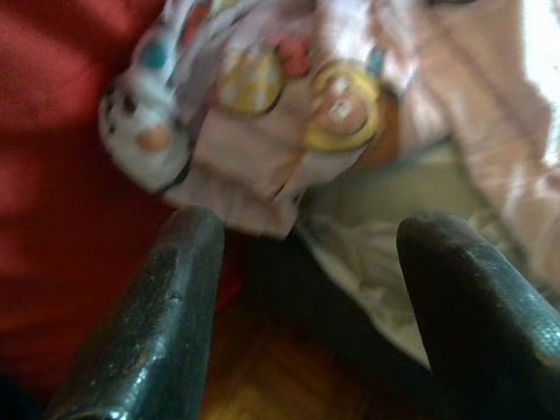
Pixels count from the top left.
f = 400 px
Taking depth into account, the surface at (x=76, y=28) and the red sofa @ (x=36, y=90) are 5.5 cm apart.
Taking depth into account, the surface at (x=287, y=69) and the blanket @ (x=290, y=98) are 2.6 cm apart.
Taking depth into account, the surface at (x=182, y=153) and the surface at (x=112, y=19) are 12.4 cm apart.
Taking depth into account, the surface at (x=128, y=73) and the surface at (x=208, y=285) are 31.8 cm apart.
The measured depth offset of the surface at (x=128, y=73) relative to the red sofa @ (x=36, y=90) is 5.2 cm.
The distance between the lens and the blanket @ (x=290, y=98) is 33.3 cm.
